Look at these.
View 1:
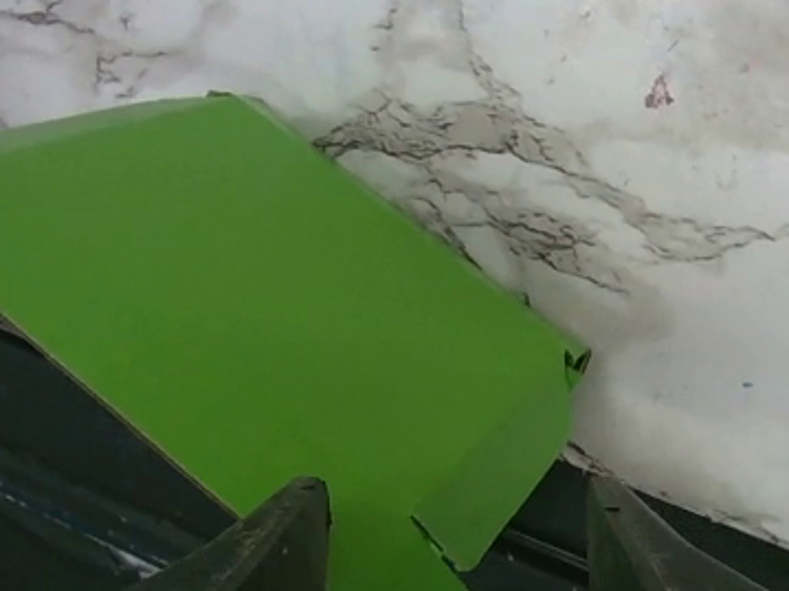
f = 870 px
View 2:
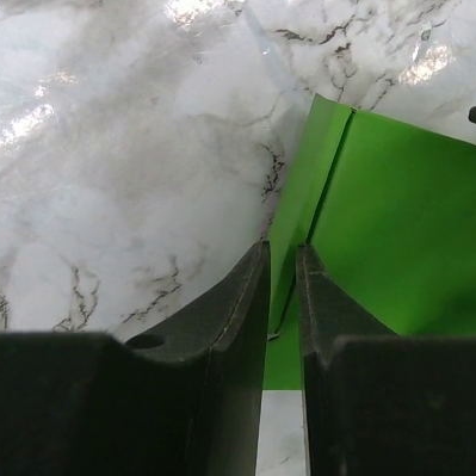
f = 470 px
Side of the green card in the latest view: right.
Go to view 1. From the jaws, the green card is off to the left as seen in the photo.
